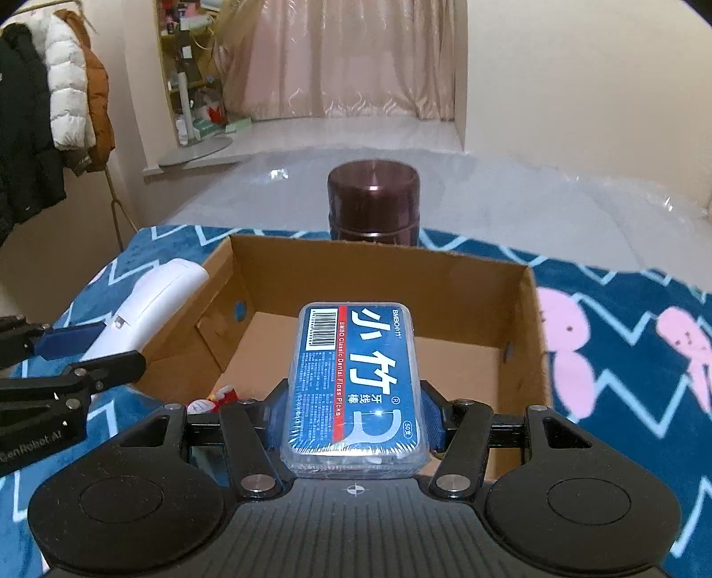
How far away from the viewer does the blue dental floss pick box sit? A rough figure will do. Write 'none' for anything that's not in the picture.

12 centimeters

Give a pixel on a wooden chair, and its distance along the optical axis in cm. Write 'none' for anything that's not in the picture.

none

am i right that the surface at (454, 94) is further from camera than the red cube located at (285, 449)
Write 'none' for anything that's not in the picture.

none

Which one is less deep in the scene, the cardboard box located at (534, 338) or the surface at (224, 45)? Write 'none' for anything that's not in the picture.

the cardboard box located at (534, 338)

